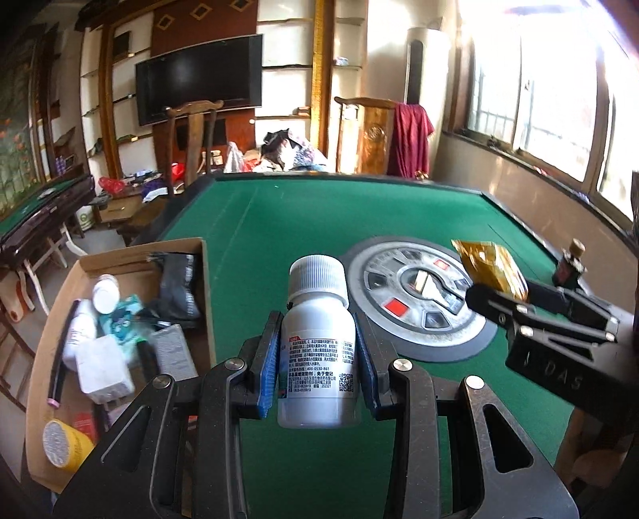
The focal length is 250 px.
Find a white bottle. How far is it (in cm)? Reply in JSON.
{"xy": [318, 391], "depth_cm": 7.9}
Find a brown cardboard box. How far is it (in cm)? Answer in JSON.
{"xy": [138, 276], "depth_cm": 26.5}
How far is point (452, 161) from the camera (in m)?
1.678
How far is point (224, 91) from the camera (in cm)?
160.2
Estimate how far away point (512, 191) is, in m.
1.158
